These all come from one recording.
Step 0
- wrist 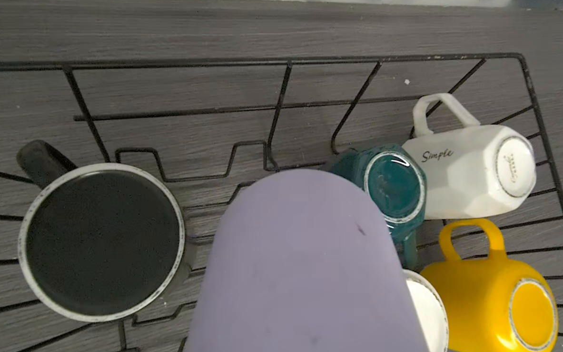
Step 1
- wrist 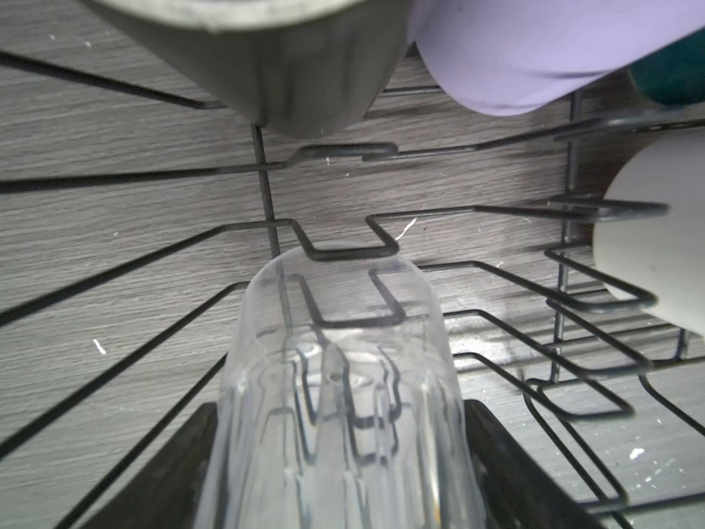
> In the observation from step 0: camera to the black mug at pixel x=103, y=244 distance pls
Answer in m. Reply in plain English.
The depth is 0.178 meters.
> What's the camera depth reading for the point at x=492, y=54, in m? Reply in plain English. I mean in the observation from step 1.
The point at x=492, y=54 sits about 0.097 meters away.
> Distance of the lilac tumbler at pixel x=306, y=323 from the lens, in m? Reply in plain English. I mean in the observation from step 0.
About 0.070 meters.
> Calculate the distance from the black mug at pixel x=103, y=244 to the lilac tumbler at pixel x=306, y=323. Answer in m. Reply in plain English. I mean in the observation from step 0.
Somewhere around 0.149 meters.
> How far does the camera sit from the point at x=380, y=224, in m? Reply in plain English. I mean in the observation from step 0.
0.110 meters from the camera.
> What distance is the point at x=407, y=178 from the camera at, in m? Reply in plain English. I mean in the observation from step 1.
0.158 meters from the camera.
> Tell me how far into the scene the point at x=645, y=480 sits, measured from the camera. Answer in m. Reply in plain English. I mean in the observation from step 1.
0.243 meters or so.
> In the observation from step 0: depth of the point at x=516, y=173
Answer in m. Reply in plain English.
Close to 0.246 meters.
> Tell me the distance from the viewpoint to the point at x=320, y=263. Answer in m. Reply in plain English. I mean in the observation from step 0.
It's about 0.084 meters away.
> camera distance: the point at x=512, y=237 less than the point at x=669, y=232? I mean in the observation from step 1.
no
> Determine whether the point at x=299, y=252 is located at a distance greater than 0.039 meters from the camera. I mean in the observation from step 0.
yes
